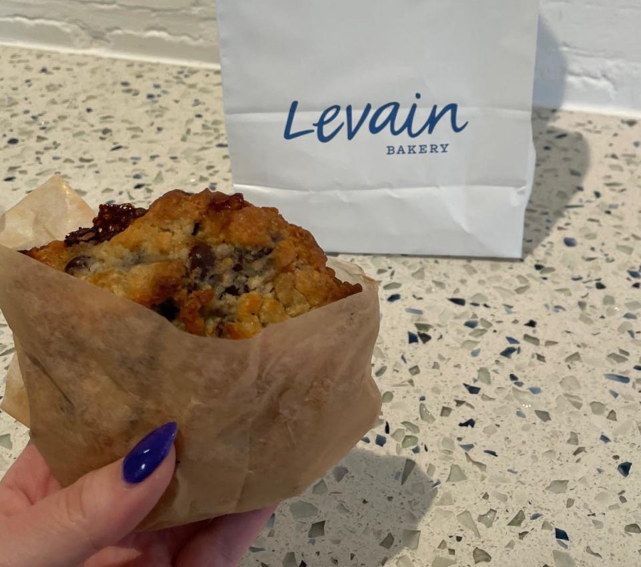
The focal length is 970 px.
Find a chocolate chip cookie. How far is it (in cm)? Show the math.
Position in the image: (202, 262)
Endpoints: (23, 251), (360, 286)
Span in the image = √((360 - 23)² + (286 - 251)²) = 339 px
True span ≈ 9.6 cm
Depth = focal length · true span / span in the image = 970 · 9.6 / 339 = 27.5 cm
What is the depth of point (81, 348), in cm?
26.1
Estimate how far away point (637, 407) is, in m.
0.382
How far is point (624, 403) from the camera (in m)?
0.385
